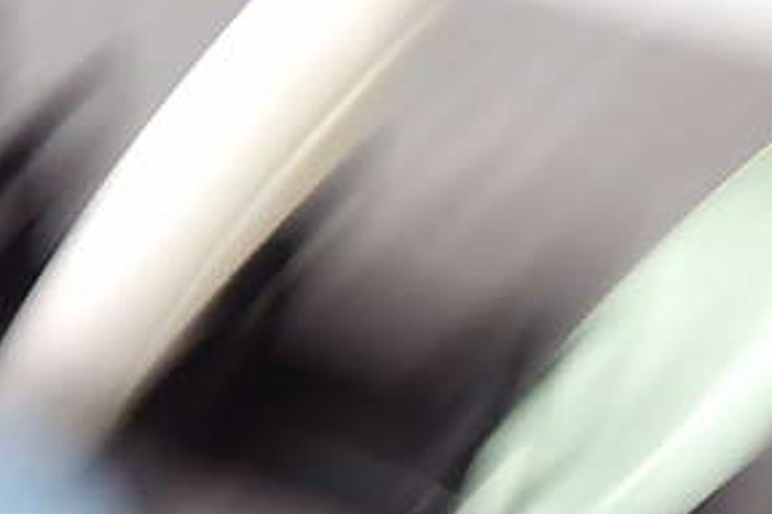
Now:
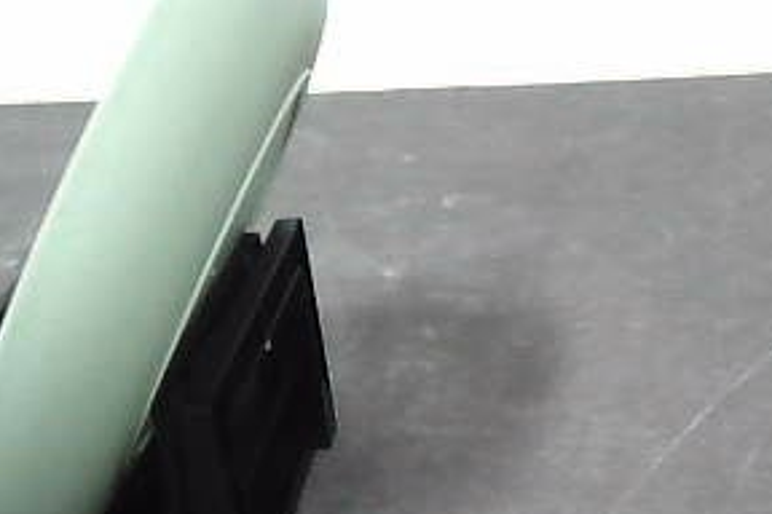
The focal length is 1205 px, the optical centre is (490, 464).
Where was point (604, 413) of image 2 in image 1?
out of view
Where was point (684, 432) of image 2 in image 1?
out of view
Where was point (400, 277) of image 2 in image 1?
out of view
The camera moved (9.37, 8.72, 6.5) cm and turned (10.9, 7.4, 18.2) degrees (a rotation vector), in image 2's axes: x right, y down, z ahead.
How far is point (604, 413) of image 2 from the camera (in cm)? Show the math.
In image 1: out of view, so can't triangulate
Depth: about 41.4 cm
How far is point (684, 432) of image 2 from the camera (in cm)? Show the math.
In image 1: out of view, so can't triangulate
Depth: about 40.0 cm
